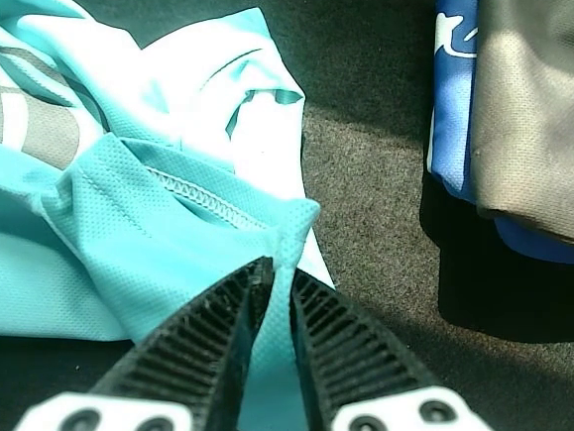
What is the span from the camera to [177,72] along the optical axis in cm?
20.5

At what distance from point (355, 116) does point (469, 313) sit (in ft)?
0.388

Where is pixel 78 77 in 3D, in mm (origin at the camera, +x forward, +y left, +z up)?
(192, 89, 59)

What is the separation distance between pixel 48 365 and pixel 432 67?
0.244 meters

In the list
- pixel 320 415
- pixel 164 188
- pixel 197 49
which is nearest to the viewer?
pixel 320 415

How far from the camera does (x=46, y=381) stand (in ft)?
0.657

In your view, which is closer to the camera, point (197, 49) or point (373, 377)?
point (373, 377)

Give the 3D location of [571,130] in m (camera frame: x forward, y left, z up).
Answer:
(0.185, -0.118, 0.035)

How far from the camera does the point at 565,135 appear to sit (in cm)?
18.3

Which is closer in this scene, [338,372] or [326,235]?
[338,372]

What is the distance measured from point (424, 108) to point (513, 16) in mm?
62

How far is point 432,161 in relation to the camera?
0.686ft

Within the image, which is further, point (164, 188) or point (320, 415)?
point (164, 188)

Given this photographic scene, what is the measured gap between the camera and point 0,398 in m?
0.196

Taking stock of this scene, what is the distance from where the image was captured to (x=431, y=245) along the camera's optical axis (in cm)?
23.6

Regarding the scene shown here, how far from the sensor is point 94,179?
0.513ft

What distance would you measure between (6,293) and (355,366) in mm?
139

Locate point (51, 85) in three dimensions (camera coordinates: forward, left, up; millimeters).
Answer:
(196, 102, 56)

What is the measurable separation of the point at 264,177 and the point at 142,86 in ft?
0.214

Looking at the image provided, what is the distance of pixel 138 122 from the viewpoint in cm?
18.0

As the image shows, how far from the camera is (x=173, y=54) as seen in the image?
20.9 centimetres

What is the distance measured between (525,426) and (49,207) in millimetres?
238

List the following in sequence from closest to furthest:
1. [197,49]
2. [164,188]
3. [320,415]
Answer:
[320,415], [164,188], [197,49]
